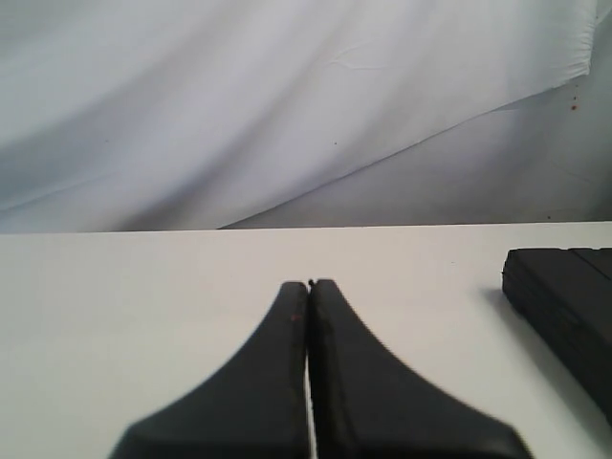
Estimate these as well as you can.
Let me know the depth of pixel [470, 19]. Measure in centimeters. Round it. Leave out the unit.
90

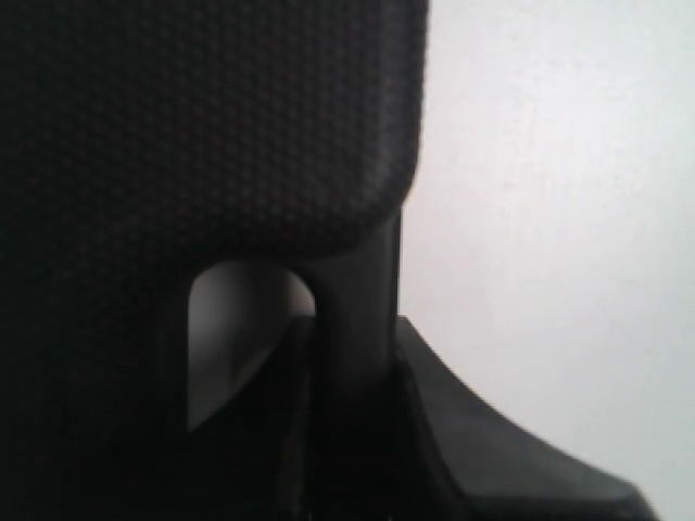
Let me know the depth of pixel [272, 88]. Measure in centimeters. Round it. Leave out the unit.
7

